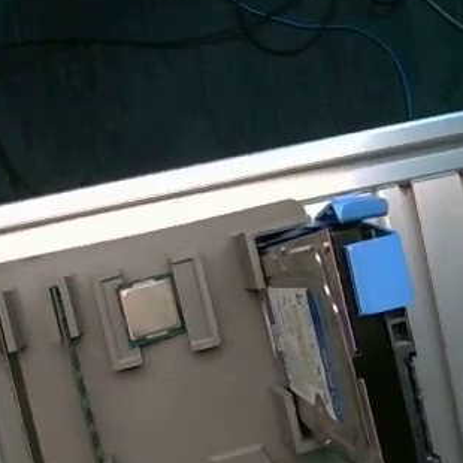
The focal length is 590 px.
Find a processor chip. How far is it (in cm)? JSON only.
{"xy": [151, 306], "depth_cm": 35.1}
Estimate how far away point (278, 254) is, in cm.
28.9
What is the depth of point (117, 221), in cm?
36.7
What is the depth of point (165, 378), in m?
0.361
